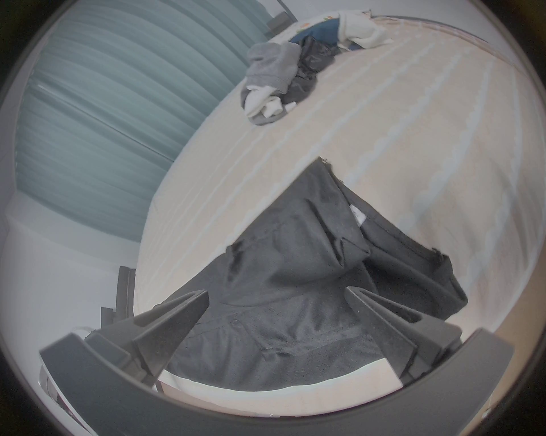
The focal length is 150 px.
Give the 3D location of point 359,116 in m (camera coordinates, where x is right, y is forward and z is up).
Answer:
(0.127, 0.169, 0.149)

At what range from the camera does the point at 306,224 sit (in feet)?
0.53

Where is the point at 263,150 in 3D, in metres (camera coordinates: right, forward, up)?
(-0.018, 0.277, 0.133)

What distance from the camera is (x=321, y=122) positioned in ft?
0.69

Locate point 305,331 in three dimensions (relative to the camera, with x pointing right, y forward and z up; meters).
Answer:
(0.031, 0.113, -0.105)

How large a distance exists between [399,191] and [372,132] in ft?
0.30

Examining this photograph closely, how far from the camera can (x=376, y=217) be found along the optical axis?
0.12m

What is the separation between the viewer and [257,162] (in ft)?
0.89

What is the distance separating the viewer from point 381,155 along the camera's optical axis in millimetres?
138

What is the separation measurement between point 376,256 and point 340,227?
0.143ft

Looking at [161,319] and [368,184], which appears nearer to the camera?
[161,319]

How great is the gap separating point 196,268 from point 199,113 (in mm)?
1491

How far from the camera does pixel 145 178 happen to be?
1.31 m

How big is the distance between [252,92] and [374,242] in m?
0.37

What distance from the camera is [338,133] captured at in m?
0.18

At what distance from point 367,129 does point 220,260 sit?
11.51 inches

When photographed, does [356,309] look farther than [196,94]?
No

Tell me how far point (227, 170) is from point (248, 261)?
24.1 centimetres

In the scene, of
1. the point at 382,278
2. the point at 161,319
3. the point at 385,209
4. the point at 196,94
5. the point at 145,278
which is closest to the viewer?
the point at 161,319

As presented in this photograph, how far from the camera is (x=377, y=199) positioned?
12.9 cm

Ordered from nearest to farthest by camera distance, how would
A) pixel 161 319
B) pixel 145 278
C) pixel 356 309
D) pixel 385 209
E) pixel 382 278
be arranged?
pixel 161 319 → pixel 356 309 → pixel 382 278 → pixel 385 209 → pixel 145 278

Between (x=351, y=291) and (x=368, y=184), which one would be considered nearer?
(x=351, y=291)

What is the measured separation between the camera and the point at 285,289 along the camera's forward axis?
146 mm
